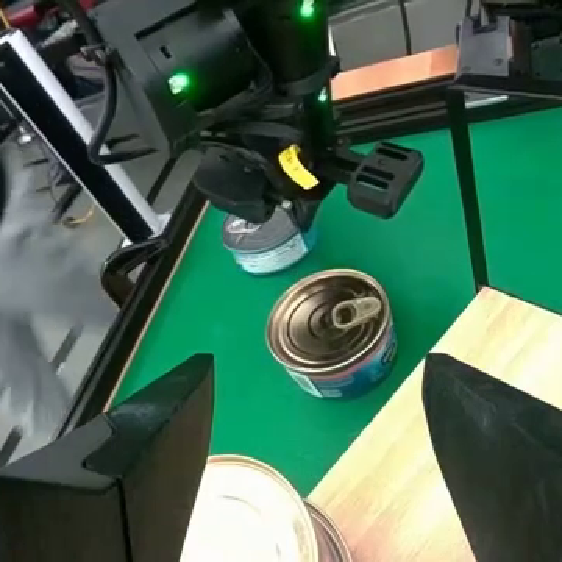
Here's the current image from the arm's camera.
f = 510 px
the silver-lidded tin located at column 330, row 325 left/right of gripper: right
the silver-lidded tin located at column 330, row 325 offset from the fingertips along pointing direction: 20.3 cm
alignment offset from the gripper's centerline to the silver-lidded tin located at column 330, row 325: right 2.3 cm / down 8.1 cm
